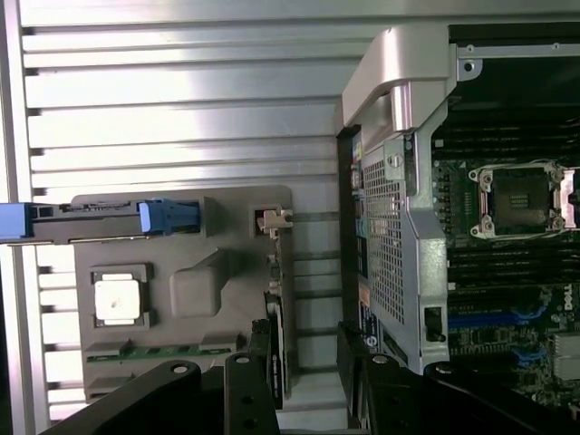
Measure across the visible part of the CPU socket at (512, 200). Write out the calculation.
Physical size ≈ 8.0 cm
Edges: (479, 202), (560, 199)
Size in pixels = √((560 − 479)² + (202 − 199)²) = 81 px
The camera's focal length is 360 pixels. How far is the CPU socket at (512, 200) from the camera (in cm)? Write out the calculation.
Distance from the camera = focal length × physical size ÷ size in pixels = 360 × 8.0 ÷ 81 = 35.6 cm
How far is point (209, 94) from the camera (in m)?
0.360
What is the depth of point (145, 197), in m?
0.351
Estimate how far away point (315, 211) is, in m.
0.367
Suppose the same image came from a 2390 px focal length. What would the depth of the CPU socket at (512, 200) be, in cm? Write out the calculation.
Distance from the camera = focal length × physical size ÷ size in pixels = 2390 × 8.0 ÷ 81 = 236.0 cm
